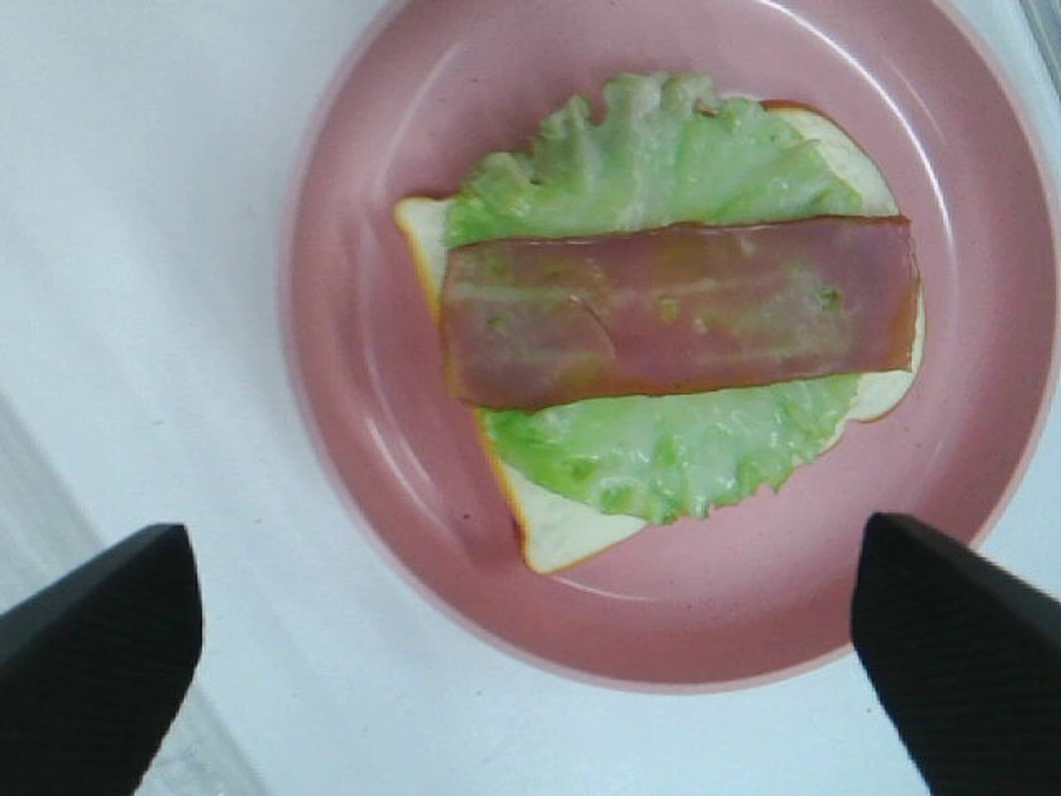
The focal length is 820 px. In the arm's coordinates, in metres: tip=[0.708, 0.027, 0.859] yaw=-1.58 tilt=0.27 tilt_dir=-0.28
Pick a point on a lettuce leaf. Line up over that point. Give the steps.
Lettuce leaf: at (675, 153)
Where the gripper would land: (492, 442)
Offset right in the picture ≈ 0.047 m
Offset up in the picture ≈ 0.077 m
Picture right, in the arm's axes = (cos(yaw), sin(yaw)) = (cos(-1.58), sin(-1.58)) = (-0.009, -1.000)
Picture up, in the arm's axes = (-sin(yaw), cos(yaw)) = (1.000, -0.009)
Move = offset right × picture right + offset up × picture up = 0.047 × (-0.009, -1.000) + 0.077 × (1.000, -0.009) = (0.077, -0.048) m
Target = tip + move = (0.708, 0.027) + (0.077, -0.048) = (0.785, -0.021) m
Distance to move = √(0.077² + (-0.048)²) = 0.091 m
Lined up to begin with (within 0.02 m)? 0.091 ≥ 0.02, so no
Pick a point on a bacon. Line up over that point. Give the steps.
Bacon: at (680, 307)
Where the gripper would land: (492, 442)
Offset right in the picture ≈ 0.048 m
Offset up in the picture ≈ 0.036 m
Picture right, in the arm's axes = (cos(yaw), sin(yaw)) = (cos(-1.58), sin(-1.58)) = (-0.009, -1.000)
Picture up, in the arm's axes = (-sin(yaw), cos(yaw)) = (1.000, -0.009)
Move = offset right × picture right + offset up × picture up = 0.048 × (-0.009, -1.000) + 0.036 × (1.000, -0.009) = (0.036, -0.048) m
Target = tip + move = (0.708, 0.027) + (0.036, -0.048) = (0.744, -0.021) m
Distance to move = √(0.036² + (-0.048)²) = 0.060 m
Lined up to begin with (within 0.02 m)? 0.060 ≥ 0.02, so no
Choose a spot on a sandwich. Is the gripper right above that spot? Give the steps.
Sandwich: at (675, 390)
Where the gripper would land: (492, 442)
Offset right in the picture ≈ 0.049 m
Offset up in the picture ≈ 0.014 m
Picture right, in the arm's axes = (cos(yaw), sin(yaw)) = (cos(-1.58), sin(-1.58)) = (-0.009, -1.000)
Picture up, in the arm's axes = (-sin(yaw), cos(yaw)) = (1.000, -0.009)
Move = offset right × picture right + offset up × picture up = 0.049 × (-0.009, -1.000) + 0.014 × (1.000, -0.009) = (0.014, -0.049) m
Target = tip + move = (0.708, 0.027) + (0.014, -0.049) = (0.722, -0.022) m
Distance to move = √(0.014² + (-0.049)²) = 0.051 m
Lined up (within 0.02 m)? 0.051 ≥ 0.02, so no
